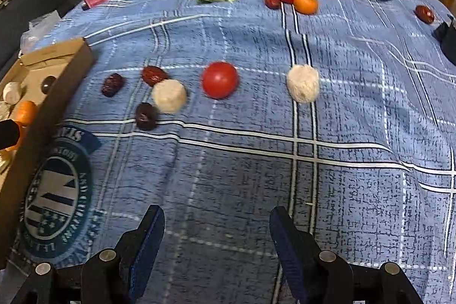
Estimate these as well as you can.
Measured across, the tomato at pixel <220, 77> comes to 3.0 cm.
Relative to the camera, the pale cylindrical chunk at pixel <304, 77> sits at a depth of 17.1 cm.
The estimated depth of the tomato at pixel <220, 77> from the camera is 18.1 cm.
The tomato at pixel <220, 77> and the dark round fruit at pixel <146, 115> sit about 6.7 cm from each other.
